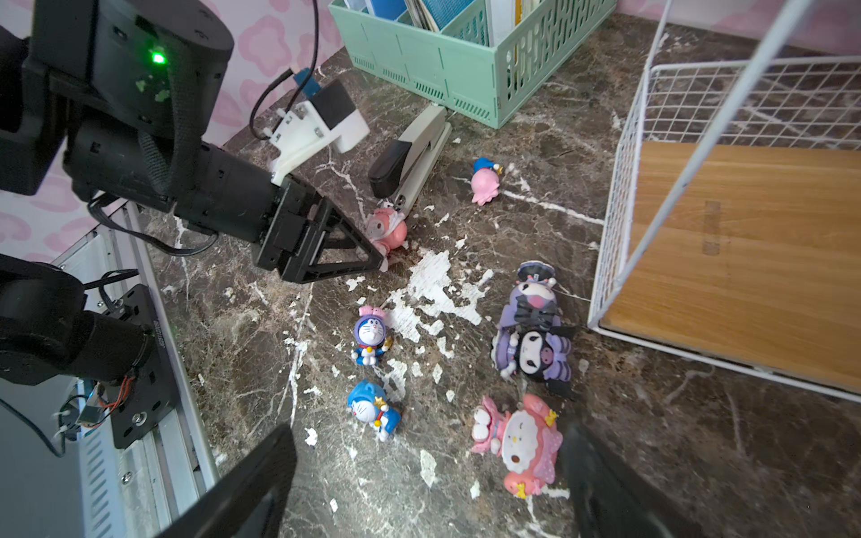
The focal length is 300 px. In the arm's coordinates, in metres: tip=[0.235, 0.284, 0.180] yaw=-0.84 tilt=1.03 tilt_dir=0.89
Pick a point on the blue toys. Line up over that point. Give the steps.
Blue toys: pixel (370, 333)
Going straight down, the gripper lands at: (478, 456)
Error right in the picture ≈ -0.090 m
Error up in the picture ≈ 0.090 m
Picture right, in the arm's axes = (cos(yaw), sin(yaw)) = (cos(-0.84), sin(-0.84)) = (0.667, -0.745)
Picture up, in the arm's axes = (-sin(yaw), cos(yaw)) = (0.745, 0.667)
Move = error right × picture right + error up × picture up = -0.090 × (0.667, -0.745) + 0.090 × (0.745, 0.667) = (0.007, 0.127) m
Goal = tip + move = (0.235, 0.284) + (0.007, 0.127) = (0.242, 0.411) m
Distance to move = √(0.007² + 0.127²) = 0.127 m
Lined up before moving (within 0.02 m)? 0.127 ≥ 0.02, so no
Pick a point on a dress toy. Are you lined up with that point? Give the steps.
Dress toy: pixel (517, 443)
Going straight down, the gripper lands at: (478, 456)
Error right in the picture ≈ 0.028 m
Error up in the picture ≈ 0.007 m
Picture right, in the arm's axes = (cos(yaw), sin(yaw)) = (cos(-0.84), sin(-0.84)) = (0.667, -0.745)
Picture up, in the arm's axes = (-sin(yaw), cos(yaw)) = (0.745, 0.667)
Move = error right × picture right + error up × picture up = 0.028 × (0.667, -0.745) + 0.007 × (0.745, 0.667) = (0.024, -0.016) m
Goal = tip + move = (0.235, 0.284) + (0.024, -0.016) = (0.259, 0.268) m
Distance to move = √(0.024² + (-0.016)²) = 0.029 m
Lined up (within 0.02 m)? 0.029 ≥ 0.02, so no
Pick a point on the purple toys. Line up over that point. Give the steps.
Purple toys: pixel (530, 326)
Going straight down, the gripper lands at: (478, 456)
Error right in the picture ≈ 0.049 m
Error up in the picture ≈ 0.085 m
Picture right, in the arm's axes = (cos(yaw), sin(yaw)) = (cos(-0.84), sin(-0.84)) = (0.667, -0.745)
Picture up, in the arm's axes = (-sin(yaw), cos(yaw)) = (0.745, 0.667)
Move = error right × picture right + error up × picture up = 0.049 × (0.667, -0.745) + 0.085 × (0.745, 0.667) = (0.096, 0.020) m
Goal = tip + move = (0.235, 0.284) + (0.096, 0.020) = (0.331, 0.304) m
Distance to move = √(0.096² + 0.020²) = 0.098 m
Lined up before moving (within 0.02 m)? 0.098 ≥ 0.02, so no
